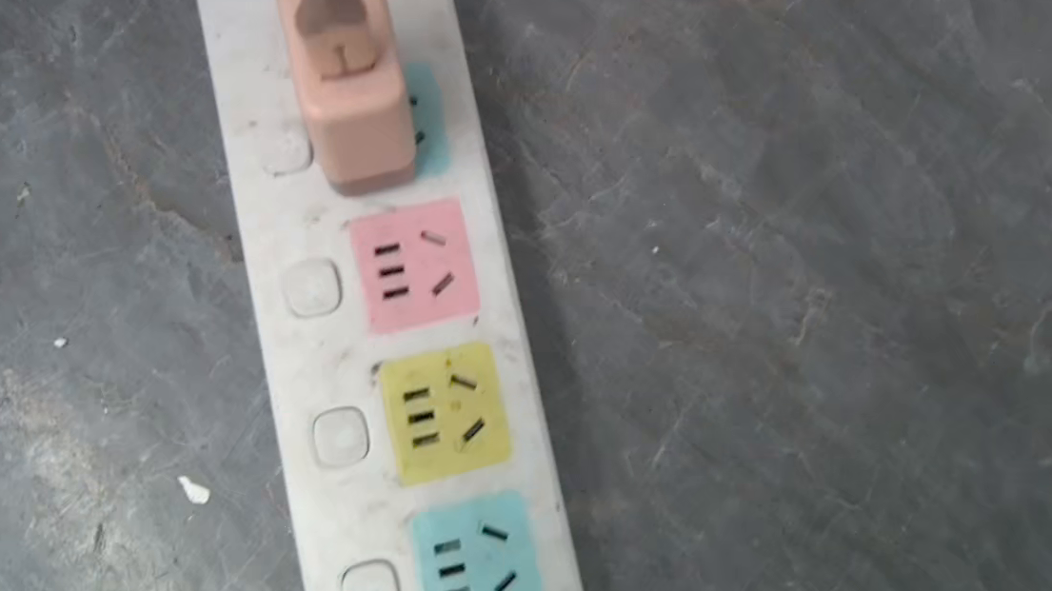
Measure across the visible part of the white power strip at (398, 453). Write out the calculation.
Physical size ≈ 7.7 cm
Edges: (285, 477), (545, 422)
Size in pixels = √((545 - 285)² + (477 - 422)²) = 266 px
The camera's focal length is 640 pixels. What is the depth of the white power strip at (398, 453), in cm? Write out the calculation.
Depth = focal length · physical size / size in pixels = 640 · 7.7 / 266 = 18.5 cm
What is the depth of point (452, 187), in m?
0.20
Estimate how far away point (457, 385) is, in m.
0.19
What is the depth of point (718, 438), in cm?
22.2
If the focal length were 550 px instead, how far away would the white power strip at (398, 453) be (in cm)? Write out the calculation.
Depth = focal length · physical size / size in pixels = 550 · 7.7 / 266 = 15.9 cm
